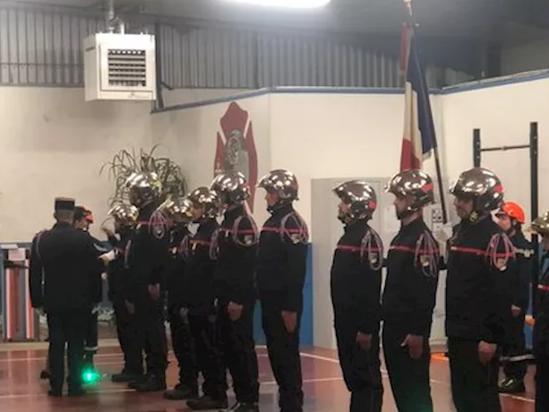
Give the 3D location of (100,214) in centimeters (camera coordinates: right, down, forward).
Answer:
(-273, 13, 2077)

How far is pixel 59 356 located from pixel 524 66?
36.7ft

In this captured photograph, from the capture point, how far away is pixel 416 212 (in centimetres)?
881

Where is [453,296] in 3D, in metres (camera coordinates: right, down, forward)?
(1.12, 0.57, 8.23)

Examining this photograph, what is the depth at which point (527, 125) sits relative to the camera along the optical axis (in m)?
15.6

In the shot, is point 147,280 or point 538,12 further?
point 538,12

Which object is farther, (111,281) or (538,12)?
(538,12)

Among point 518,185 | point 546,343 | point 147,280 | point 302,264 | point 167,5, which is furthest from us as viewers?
point 167,5

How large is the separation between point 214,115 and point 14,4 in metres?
3.71

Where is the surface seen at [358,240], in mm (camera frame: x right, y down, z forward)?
(586, 240, 9192)

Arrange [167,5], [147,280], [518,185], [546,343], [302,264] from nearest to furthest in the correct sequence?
[546,343]
[302,264]
[147,280]
[518,185]
[167,5]

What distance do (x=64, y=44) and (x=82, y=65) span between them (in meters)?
0.42

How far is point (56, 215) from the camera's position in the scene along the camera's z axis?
1239 centimetres

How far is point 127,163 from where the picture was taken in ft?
67.4

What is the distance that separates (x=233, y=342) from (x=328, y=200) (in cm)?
563

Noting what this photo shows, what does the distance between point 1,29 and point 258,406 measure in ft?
34.7

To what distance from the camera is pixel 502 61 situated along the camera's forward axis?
21621mm

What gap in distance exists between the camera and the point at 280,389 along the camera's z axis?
10261 millimetres

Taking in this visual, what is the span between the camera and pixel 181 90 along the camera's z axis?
68.6 ft

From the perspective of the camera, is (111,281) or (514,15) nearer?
(111,281)

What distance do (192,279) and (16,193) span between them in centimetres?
917

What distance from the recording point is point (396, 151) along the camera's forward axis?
1746 centimetres

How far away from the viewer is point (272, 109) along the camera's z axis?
1668cm
